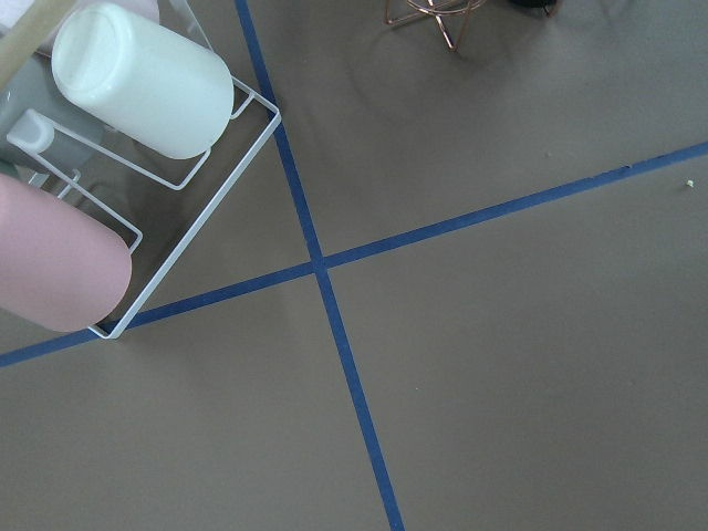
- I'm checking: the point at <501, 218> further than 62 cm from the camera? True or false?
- False
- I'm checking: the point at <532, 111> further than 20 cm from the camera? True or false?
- True
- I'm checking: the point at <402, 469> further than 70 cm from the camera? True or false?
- False
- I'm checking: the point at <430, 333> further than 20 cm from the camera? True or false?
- True
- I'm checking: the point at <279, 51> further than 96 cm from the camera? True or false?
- False
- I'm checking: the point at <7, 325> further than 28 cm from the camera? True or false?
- True
